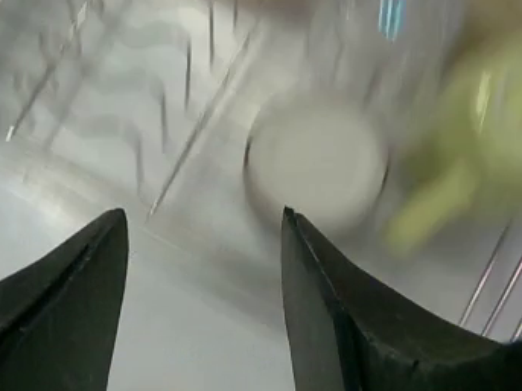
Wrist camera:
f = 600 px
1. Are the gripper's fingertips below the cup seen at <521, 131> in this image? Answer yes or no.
Yes.
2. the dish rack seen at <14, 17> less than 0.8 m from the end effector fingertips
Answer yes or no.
yes
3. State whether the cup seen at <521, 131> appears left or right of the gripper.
Hmm, right.
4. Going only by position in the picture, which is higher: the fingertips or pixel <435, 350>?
In the picture, the fingertips appear higher than pixel <435, 350>.
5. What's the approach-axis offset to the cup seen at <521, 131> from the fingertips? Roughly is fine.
About 9 cm.
